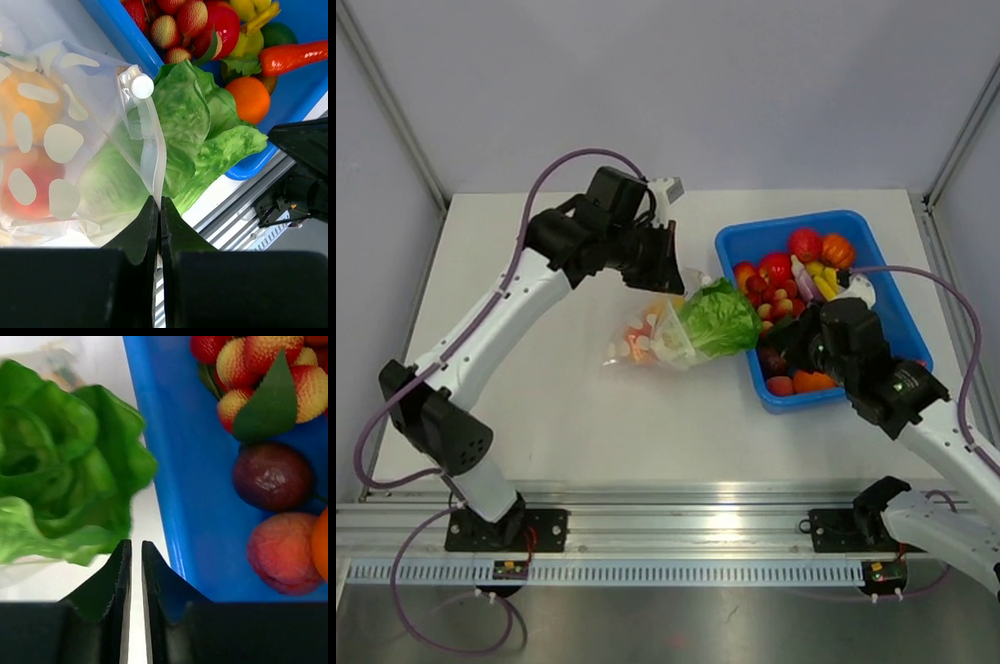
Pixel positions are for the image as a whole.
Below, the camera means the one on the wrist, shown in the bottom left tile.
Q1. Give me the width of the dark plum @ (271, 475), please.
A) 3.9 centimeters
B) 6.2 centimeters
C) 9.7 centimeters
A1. B

